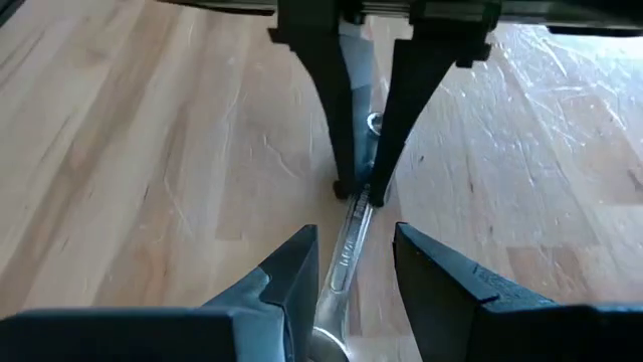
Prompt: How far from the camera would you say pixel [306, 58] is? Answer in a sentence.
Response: The camera is 121 mm from pixel [306, 58].

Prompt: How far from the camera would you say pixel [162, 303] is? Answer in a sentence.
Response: The camera is 133 mm from pixel [162, 303].

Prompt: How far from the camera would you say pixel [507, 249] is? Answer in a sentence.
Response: The camera is 145 mm from pixel [507, 249].

